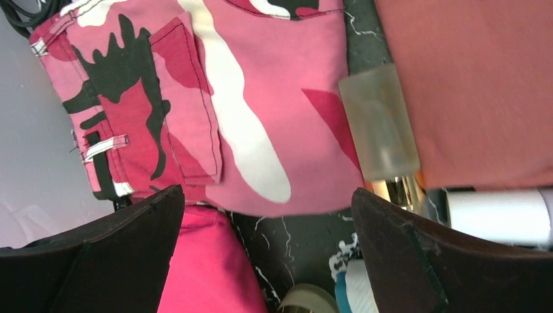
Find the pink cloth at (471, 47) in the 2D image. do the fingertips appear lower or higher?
lower
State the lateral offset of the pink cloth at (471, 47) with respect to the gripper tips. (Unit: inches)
4.3 right
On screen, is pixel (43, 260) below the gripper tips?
yes
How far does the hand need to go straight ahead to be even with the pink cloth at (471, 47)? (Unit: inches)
2.4
